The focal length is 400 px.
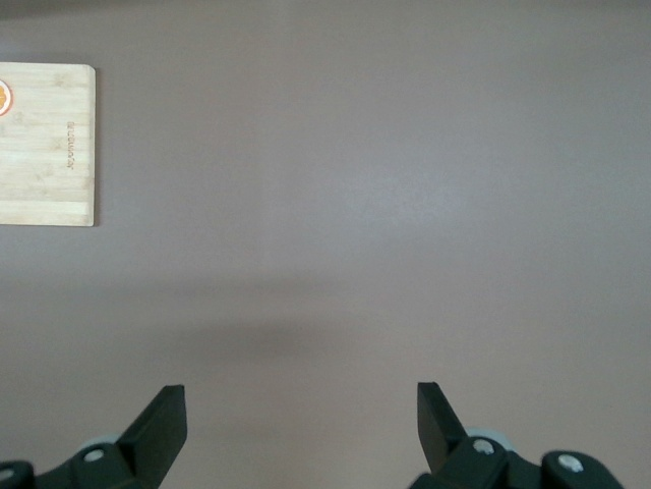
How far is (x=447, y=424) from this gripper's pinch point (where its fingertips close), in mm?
66

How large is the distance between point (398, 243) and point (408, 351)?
0.166 m

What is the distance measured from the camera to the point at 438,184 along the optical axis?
0.589 m

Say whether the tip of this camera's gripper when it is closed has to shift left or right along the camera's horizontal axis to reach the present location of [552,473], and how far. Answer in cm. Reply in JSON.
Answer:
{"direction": "right", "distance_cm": 6.5}

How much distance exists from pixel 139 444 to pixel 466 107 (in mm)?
598

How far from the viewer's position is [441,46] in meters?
0.580

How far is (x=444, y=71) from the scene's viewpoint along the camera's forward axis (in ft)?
1.908

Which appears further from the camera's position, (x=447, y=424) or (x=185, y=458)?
(x=185, y=458)

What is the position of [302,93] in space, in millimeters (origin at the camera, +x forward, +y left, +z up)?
(588, 38, 228)

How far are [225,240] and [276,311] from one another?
132mm

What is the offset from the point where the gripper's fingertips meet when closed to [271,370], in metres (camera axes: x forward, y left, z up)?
(0.443, 0.077, -0.132)

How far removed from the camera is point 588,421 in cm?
59.9

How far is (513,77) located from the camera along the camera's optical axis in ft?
1.902

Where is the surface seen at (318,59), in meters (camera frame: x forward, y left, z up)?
(0.585, 0.014, 0.278)

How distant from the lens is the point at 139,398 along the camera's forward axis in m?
0.612

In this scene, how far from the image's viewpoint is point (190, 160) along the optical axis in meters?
0.596

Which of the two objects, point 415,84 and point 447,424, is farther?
point 415,84

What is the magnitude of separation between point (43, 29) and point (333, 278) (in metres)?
0.578

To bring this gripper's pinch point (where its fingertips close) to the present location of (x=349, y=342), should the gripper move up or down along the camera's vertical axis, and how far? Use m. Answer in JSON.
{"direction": "down", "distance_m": 0.088}

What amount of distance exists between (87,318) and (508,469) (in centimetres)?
66.3

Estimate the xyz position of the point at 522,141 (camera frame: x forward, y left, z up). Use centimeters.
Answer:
(58.3, -29.0, 15.7)

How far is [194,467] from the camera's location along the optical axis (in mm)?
615

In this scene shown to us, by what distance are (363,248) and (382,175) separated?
11.2 cm

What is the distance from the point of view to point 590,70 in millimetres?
577
